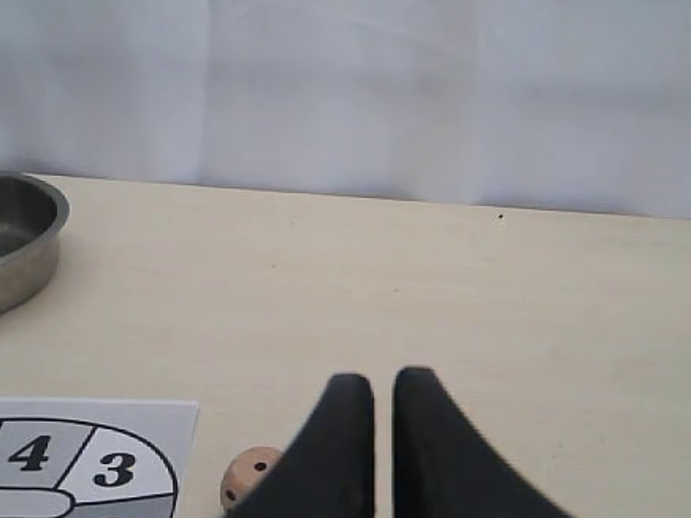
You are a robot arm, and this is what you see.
Q1. Of point column 2, row 213 and point column 232, row 404, which lies nearer to the camera?
A1. Point column 232, row 404

Q2. What distance separates point column 509, row 62 from the camera? Answer in centimeters.
A2. 65.8 cm

Q3. What is the depth value of point column 534, row 41? Answer in centimeters.
A3. 64.8 cm

Q4. Guess how far point column 376, row 325 is from the lens. Answer in centimeters.
A4. 53.2 cm

Q5. How far back from the lens is point column 243, row 274? Answer in centimeters.
A5. 58.2 cm

Q6. If I drew a straight line from point column 232, row 404 to point column 495, row 67, how long would it be? Answer in centimeters.
A6. 37.6 cm

Q7. How much is the distance from point column 243, row 274 to point column 376, row 325? Answer in centimeters.
A7. 11.4 cm

